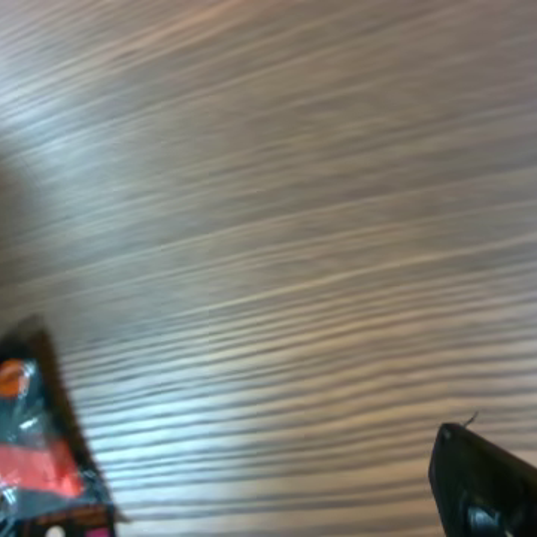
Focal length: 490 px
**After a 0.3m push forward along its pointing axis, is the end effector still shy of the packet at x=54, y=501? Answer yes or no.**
No.

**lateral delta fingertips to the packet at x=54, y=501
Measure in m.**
From here, 0.09m to the left.

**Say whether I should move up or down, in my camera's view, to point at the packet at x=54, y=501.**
It has to go down to point at the packet at x=54, y=501.

